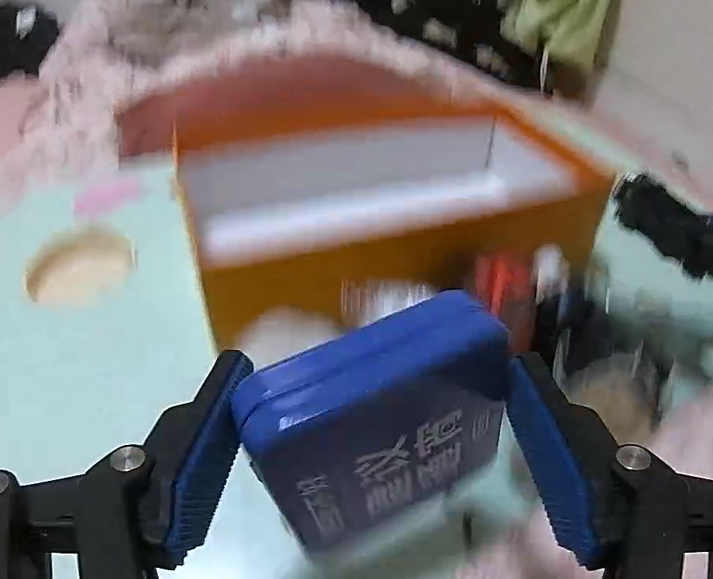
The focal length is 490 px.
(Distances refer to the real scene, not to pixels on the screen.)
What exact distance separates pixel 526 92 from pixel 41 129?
1063mm

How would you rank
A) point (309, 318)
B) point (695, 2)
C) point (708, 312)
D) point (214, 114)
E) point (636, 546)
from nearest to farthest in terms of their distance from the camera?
point (636, 546) → point (309, 318) → point (708, 312) → point (214, 114) → point (695, 2)

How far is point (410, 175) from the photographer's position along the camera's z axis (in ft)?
1.09

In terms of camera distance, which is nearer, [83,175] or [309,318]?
[309,318]

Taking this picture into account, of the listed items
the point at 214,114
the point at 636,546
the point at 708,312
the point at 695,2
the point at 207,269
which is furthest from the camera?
the point at 695,2

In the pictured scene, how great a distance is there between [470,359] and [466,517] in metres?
0.11

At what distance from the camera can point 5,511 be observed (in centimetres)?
5.8

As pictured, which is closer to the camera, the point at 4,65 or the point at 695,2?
the point at 695,2

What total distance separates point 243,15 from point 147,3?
0.26 meters

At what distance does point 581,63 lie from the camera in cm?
97.9

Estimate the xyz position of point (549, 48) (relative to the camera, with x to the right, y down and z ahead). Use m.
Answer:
(0.439, -0.539, 0.952)

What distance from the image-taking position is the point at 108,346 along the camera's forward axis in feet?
0.76

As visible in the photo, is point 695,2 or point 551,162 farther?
point 695,2

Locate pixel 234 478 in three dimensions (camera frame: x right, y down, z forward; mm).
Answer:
(-50, 79, 187)

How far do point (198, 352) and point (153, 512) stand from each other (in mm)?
173

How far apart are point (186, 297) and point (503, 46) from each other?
3.960 ft

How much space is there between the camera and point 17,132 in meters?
0.68

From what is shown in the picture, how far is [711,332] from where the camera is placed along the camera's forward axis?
0.26 meters

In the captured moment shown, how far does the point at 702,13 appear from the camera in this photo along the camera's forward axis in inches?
28.74

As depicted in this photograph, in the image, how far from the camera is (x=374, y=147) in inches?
12.15

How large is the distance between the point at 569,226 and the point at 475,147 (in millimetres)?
113

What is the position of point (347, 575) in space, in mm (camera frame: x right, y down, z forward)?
(-4, 107, 161)

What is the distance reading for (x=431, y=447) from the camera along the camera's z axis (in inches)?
4.29
